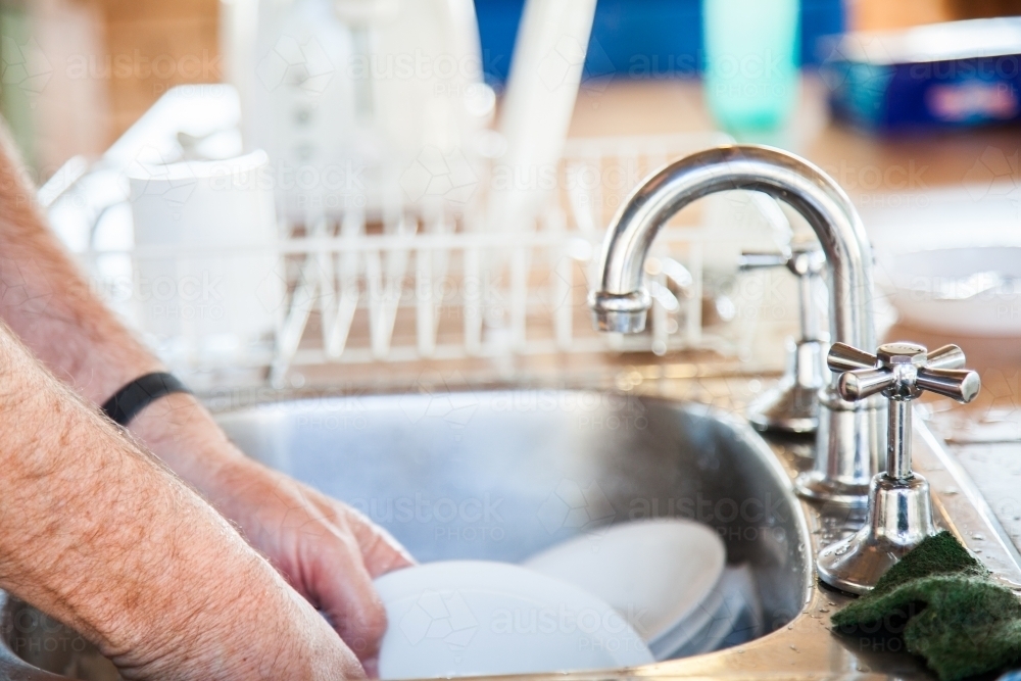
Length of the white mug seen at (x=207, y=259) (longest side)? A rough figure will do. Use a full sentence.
The overall length of the white mug seen at (x=207, y=259) works out to 11 cm.
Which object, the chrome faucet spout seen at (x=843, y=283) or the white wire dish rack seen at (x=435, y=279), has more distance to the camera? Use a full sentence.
From the camera's viewpoint, the farther of the chrome faucet spout seen at (x=843, y=283) and the white wire dish rack seen at (x=435, y=279) is the white wire dish rack.
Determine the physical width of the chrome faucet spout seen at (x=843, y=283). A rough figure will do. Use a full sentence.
The chrome faucet spout seen at (x=843, y=283) is roughly 14 cm across.
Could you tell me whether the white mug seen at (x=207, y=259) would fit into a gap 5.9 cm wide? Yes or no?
no
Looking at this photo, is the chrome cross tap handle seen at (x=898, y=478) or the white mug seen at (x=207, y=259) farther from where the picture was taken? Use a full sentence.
Between the chrome cross tap handle seen at (x=898, y=478) and the white mug seen at (x=207, y=259), the one lying at greater depth is the white mug.
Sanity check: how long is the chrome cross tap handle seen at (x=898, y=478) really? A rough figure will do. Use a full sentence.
The span of the chrome cross tap handle seen at (x=898, y=478) along its longest direction is 10 cm.
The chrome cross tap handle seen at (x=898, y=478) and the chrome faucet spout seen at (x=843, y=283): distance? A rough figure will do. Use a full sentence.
In the real scene, the chrome cross tap handle seen at (x=898, y=478) and the chrome faucet spout seen at (x=843, y=283) are separated by 9 cm, point to point.
